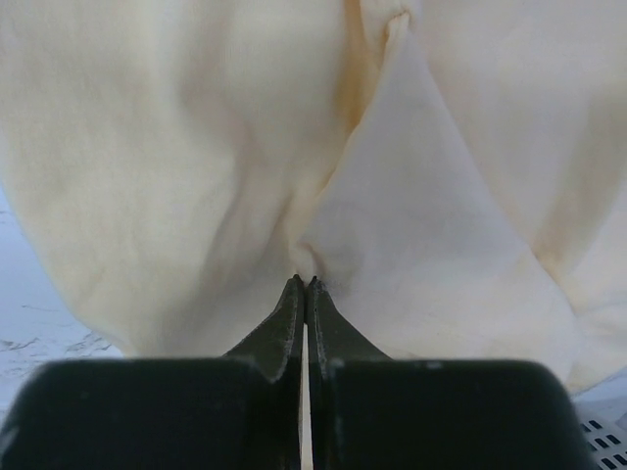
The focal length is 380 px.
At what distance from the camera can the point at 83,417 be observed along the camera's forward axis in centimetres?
3.1

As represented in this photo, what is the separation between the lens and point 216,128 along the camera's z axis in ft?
0.36

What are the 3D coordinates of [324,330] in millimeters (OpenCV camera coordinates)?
(3, 23, 94)

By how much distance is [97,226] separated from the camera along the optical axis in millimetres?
115

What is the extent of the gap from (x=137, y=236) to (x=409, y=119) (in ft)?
0.31

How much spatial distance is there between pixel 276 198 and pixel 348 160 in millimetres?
27

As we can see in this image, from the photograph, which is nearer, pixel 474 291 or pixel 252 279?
pixel 252 279

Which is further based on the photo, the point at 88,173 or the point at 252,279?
the point at 252,279

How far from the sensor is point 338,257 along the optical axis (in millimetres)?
148

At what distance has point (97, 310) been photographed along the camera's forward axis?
12.1cm

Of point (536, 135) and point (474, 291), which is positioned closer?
point (536, 135)

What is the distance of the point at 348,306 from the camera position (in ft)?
0.55

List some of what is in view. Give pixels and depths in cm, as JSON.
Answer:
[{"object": "pale yellow t-shirt", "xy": [175, 157], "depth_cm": 11.1}]

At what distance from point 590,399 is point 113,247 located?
37.6 centimetres

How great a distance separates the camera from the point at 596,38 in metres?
0.13

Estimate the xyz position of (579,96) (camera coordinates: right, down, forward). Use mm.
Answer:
(102, -53, 144)

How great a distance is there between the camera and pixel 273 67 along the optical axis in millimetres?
106

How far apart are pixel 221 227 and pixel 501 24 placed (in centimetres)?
11.3
